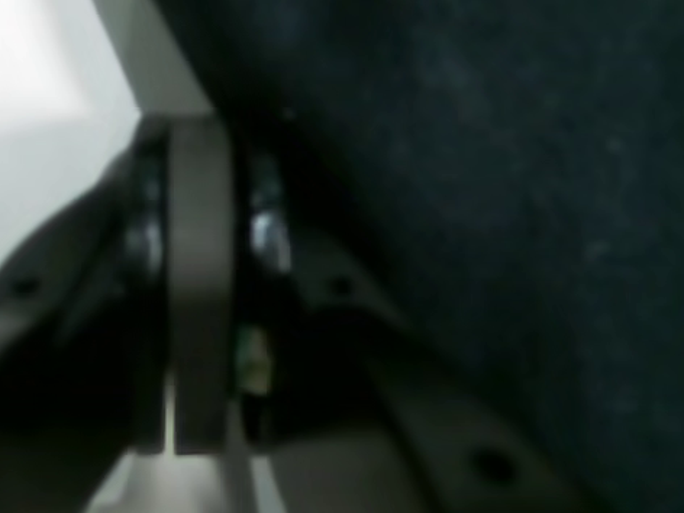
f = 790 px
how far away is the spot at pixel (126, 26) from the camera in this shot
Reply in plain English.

About 11.3 cm.

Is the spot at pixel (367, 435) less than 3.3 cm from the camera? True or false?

False

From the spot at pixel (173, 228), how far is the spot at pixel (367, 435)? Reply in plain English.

That's roughly 3.5 cm.

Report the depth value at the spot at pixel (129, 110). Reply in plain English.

Roughly 11.4 cm.

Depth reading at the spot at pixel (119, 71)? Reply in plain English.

Roughly 11.3 cm from the viewpoint.

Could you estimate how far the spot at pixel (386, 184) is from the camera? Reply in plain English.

About 11.1 cm from the camera.

